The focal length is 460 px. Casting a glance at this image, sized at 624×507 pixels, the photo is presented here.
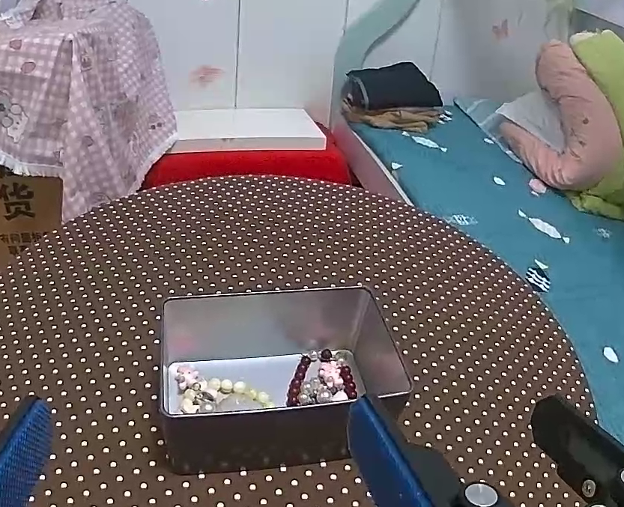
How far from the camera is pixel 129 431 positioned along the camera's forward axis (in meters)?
0.278

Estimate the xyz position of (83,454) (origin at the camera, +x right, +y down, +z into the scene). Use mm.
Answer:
(-145, 133, 257)

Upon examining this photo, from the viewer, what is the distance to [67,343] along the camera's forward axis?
0.331 meters

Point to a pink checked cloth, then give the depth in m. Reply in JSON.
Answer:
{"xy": [52, 92], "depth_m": 0.816}

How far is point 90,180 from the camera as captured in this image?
0.929m

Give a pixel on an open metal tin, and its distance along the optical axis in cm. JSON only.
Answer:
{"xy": [202, 438], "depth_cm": 23.8}

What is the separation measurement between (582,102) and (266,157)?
3.638 ft

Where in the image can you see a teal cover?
(614, 302)

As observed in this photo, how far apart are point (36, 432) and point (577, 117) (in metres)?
1.634

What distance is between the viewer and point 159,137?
139.8cm

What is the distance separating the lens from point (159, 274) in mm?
414

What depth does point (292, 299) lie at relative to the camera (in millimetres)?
318

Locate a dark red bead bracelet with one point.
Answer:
(303, 374)

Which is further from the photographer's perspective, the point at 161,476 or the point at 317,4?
the point at 317,4

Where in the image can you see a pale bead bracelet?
(232, 389)

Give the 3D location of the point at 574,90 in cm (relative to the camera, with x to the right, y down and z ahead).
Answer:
(92.3, -54.8, 133.0)

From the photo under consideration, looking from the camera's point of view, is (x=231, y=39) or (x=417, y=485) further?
(x=231, y=39)

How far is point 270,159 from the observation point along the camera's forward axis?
1.516 metres

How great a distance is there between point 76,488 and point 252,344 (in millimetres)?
163

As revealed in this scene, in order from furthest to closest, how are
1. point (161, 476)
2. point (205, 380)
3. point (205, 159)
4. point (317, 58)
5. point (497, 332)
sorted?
point (317, 58)
point (205, 159)
point (497, 332)
point (205, 380)
point (161, 476)

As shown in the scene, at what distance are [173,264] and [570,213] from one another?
4.386 feet

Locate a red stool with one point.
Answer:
(255, 163)

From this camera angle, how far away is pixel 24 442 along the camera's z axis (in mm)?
84
